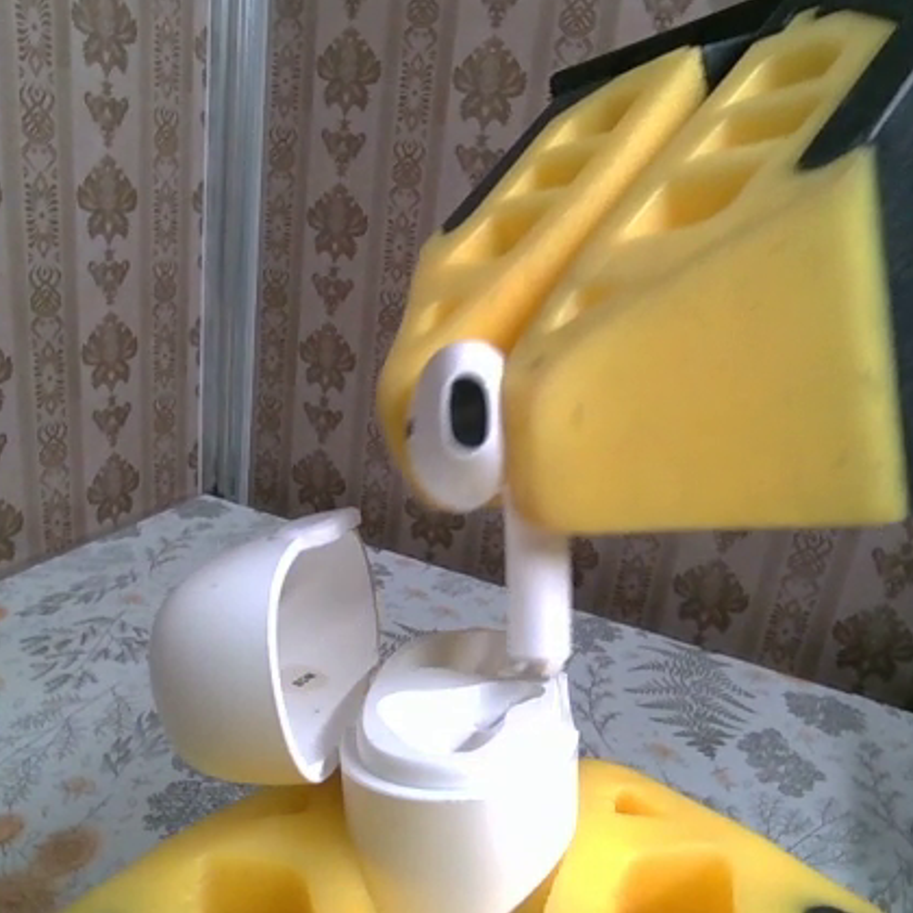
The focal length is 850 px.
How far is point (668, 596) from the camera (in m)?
0.789
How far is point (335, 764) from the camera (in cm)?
7.6
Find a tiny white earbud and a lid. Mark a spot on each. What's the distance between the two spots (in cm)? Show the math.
Tiny white earbud: pixel (453, 418), depth ≈ 7.5 cm
Lid: pixel (266, 644), depth ≈ 6.6 cm
Offset in the image plane ≈ 2.4 cm
Depth offset = 7.5 - 6.6 = 0.9 cm
Total distance = sqrt(offset in the image plane^2 + depth offset^2) = sqrt(2.4^2 + 0.9^2) = 2.6 cm
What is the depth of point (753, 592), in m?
0.754
